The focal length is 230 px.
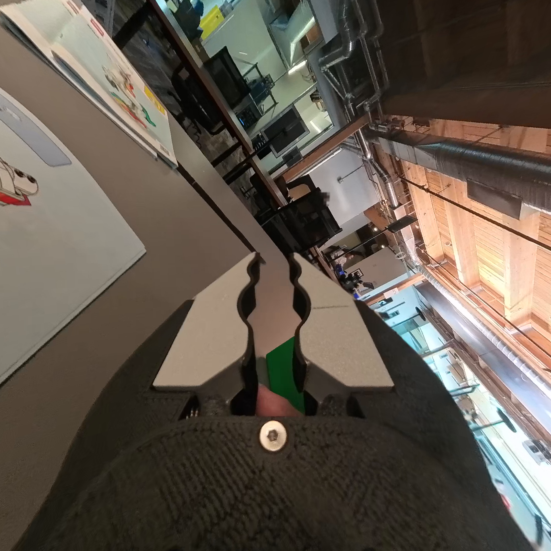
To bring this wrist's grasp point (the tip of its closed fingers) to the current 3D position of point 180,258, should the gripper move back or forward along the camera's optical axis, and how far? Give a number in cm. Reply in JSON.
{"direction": "forward", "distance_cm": 4.9}

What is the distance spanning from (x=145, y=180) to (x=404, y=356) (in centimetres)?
24.9

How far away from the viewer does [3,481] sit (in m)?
0.068

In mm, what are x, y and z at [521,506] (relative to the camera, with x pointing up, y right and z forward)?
(-3759, 4007, 3769)

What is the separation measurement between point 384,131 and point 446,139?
5.044 ft

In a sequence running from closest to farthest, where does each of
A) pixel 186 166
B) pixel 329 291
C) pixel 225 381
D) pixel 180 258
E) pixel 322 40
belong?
pixel 225 381 → pixel 329 291 → pixel 180 258 → pixel 186 166 → pixel 322 40

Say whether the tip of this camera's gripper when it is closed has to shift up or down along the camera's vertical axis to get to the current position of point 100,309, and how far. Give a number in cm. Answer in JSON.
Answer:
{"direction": "down", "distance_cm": 3.1}

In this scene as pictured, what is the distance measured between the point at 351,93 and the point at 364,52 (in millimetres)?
657

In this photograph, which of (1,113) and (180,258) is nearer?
(1,113)

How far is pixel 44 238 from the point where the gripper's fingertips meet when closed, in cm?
11.6

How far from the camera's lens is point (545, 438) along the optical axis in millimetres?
4206

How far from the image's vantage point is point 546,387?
3928mm

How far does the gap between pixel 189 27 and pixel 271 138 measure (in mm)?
4620

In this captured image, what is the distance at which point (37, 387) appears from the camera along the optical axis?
84 mm

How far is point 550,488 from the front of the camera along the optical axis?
13.028 ft

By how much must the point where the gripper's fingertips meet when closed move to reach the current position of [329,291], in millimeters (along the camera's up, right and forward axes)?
(-21, 24, -53)

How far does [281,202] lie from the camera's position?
7.295 ft

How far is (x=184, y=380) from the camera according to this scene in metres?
0.065

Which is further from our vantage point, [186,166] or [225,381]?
[186,166]

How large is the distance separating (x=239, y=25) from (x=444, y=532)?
22.361ft

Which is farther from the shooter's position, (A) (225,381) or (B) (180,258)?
(B) (180,258)

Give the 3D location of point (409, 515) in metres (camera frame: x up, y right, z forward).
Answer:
(-0.041, 0.023, 0.040)

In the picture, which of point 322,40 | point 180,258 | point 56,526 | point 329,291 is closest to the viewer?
point 56,526

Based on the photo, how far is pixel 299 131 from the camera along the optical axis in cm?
174.4

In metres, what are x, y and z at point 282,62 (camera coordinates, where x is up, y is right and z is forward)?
(4.585, 0.158, 4.988)

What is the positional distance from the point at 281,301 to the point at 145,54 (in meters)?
4.773

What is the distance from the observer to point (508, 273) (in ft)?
12.481
